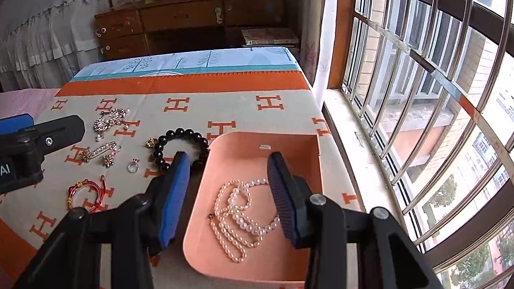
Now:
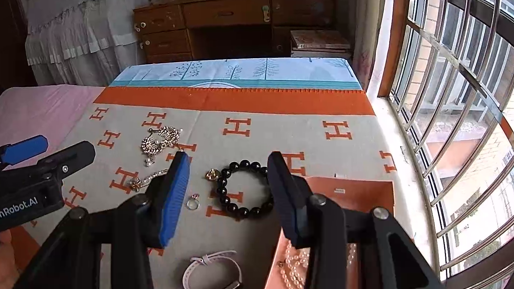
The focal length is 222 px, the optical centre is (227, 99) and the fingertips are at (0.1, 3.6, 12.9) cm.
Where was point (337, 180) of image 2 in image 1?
[260, 135]
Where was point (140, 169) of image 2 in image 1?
[91, 144]
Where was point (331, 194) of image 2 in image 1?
[257, 150]
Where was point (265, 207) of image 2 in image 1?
[195, 166]
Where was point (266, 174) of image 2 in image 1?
[198, 141]
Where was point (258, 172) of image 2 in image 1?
[192, 139]
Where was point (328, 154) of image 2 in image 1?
[258, 122]
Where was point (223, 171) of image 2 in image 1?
[160, 138]
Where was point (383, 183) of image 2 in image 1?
[308, 137]
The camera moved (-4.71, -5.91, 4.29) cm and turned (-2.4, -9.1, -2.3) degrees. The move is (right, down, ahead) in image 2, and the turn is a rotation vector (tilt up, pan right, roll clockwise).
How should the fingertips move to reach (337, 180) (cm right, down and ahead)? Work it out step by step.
Match in image 1: (260, 135)
Lens distortion: too large to triangulate
Depth by eye ≈ 22.4 cm
Right of the camera ≈ 12.8 cm
Down from the camera ≈ 9.5 cm
Offset = (right, down, depth) − fingertips = (12.8, 9.5, 22.4) − (0.1, 3.6, 12.9) = (12.7, 5.9, 9.5) cm
Is that point where the fingertips would close? no
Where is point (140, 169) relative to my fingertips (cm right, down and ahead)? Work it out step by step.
Match in image 1: (91, 144)
Lens distortion: significant, but it mostly cancels in the depth
Without the rotation = (91, 144) rotated by (2.4, 9.1, 2.3) degrees = (135, 127)
Parallax in y = 127 − 169 = -42 px
Pixels from centre = 127 − 99 = 28 px
Depth = (focal length × move down − pixels from centre × move ahead) ÷ parallax = (222 × (-5.91) − 28 × 4.29) ÷ (-42) = (-1312.02 − 120.12) ÷ (-42) = -1432.14 ÷ (-42) = 34.1 cm
Right of the camera ≈ -14.7 cm
Down from the camera ≈ 11.8 cm
Offset = (right, down, depth) − fingertips = (-14.7, 11.8, 34.1) − (0.1, 3.6, 12.9) = (-14.8, 8.2, 21.2) cm
Is that point where the fingertips would close? no
